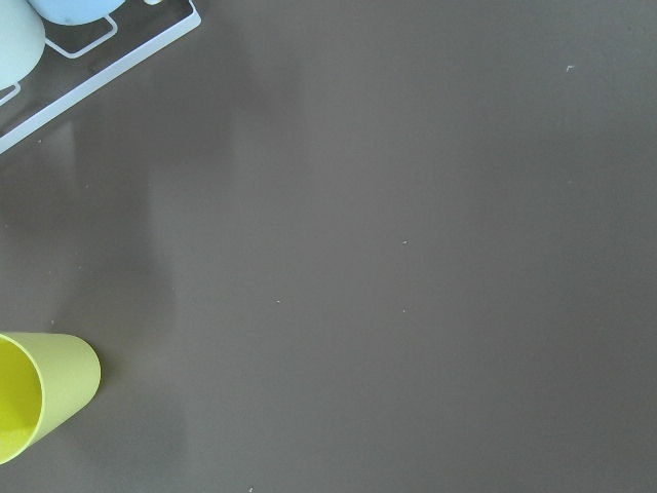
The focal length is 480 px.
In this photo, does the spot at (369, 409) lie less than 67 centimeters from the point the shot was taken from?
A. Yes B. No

A

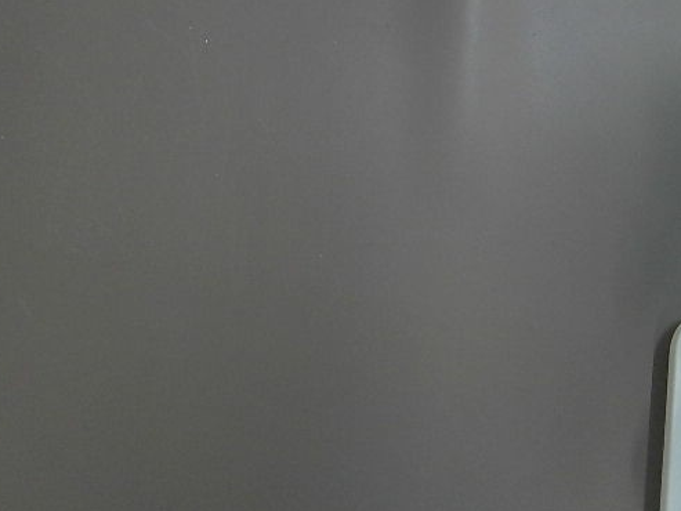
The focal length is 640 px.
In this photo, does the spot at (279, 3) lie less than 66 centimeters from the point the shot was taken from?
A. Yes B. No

A

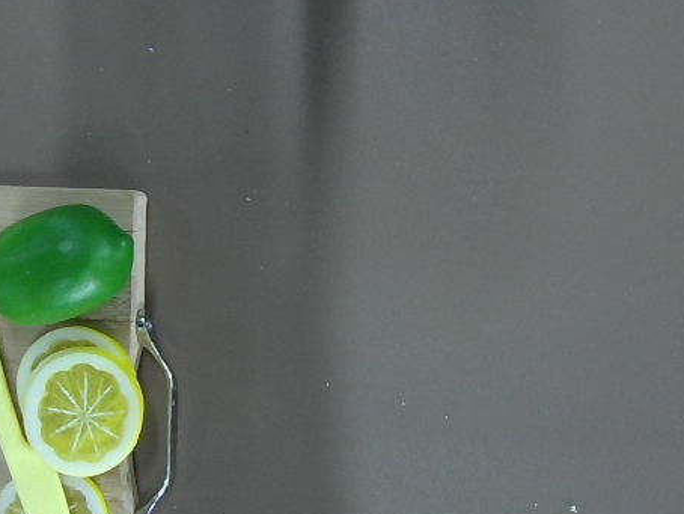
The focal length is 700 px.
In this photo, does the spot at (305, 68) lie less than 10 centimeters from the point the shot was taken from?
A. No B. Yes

A

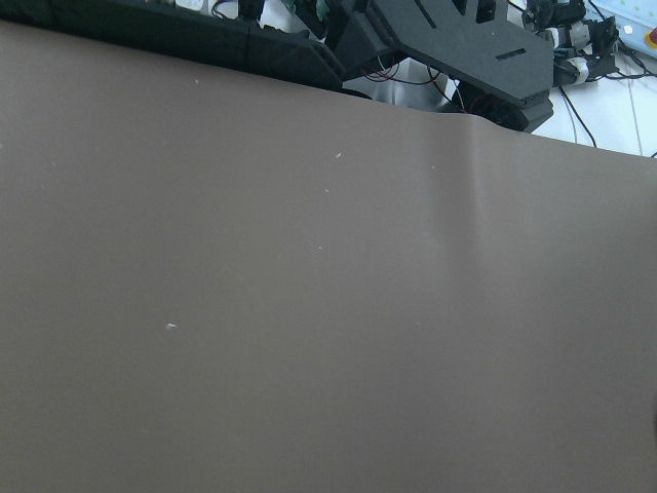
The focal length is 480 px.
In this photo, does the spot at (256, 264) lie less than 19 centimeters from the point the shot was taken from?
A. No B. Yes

A

